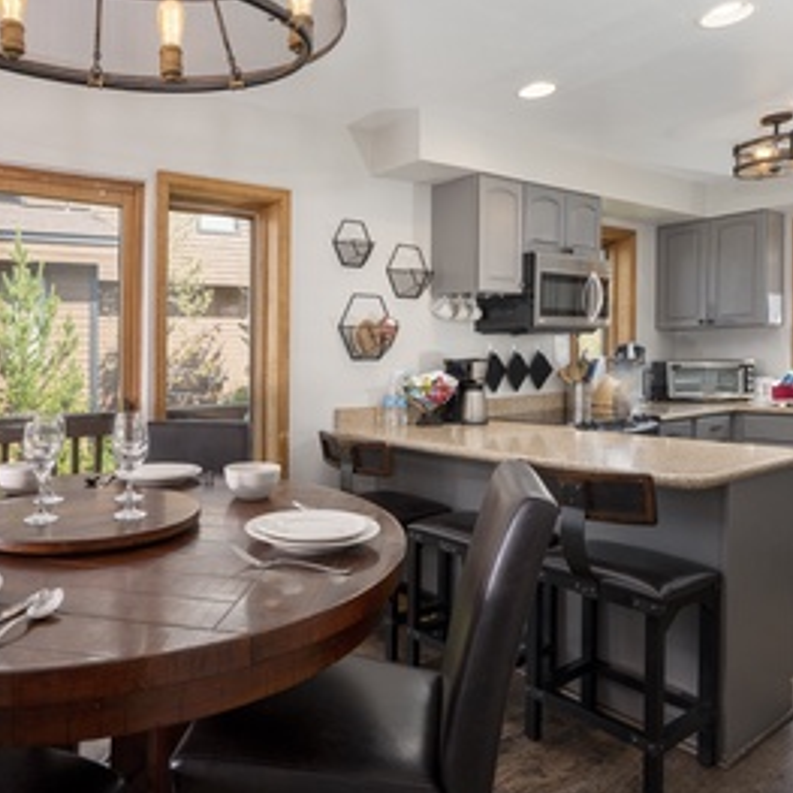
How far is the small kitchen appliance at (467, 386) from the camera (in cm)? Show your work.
Edges: (467, 357), (467, 424)
Physical size ≈ 34.7 cm
Apparent size = 424 − 357 = 67 px
Focal length ≈ 700 px
Depth = focal length × physical size / apparent size = 700 × 34.7 / 67 = 362.5 cm
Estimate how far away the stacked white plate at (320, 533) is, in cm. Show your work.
Edges: (243, 530), (380, 530)
Physical size ≈ 29.3 cm
Apparent size = 380 − 243 = 137 px
Depth = focal length × physical size / apparent size = 700 × 29.3 / 137 = 149.7 cm
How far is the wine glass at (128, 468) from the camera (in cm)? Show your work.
Edges: (130, 410), (130, 520)
Physical size ≈ 27.2 cm
Apparent size = 520 − 410 = 110 px
Depth = focal length × physical size / apparent size = 700 × 27.2 / 110 = 173.1 cm
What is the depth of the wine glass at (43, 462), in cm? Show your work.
Edges: (43, 413), (43, 526)
Physical size ≈ 25.9 cm
Apparent size = 526 − 413 = 113 px
Depth = focal length × physical size / apparent size = 700 × 25.9 / 113 = 160.4 cm
